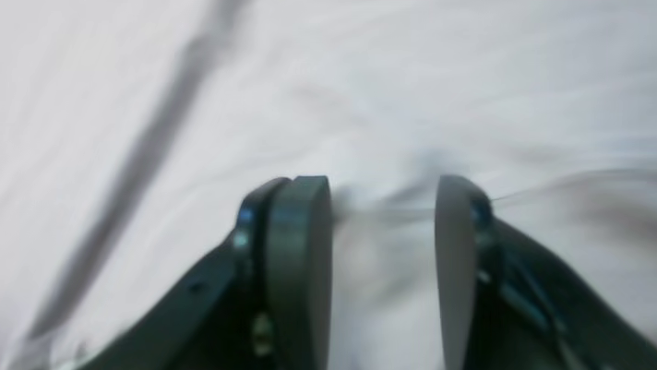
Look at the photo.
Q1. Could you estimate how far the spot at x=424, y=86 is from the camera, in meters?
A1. around 0.243 meters

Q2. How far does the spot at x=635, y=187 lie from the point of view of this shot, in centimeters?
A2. around 18.6 centimeters

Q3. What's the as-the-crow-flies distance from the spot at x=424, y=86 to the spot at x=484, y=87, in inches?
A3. around 1.1 inches

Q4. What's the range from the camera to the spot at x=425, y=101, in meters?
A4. around 0.240 meters

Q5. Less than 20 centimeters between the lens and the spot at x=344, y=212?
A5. no

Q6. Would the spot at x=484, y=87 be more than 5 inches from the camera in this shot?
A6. yes

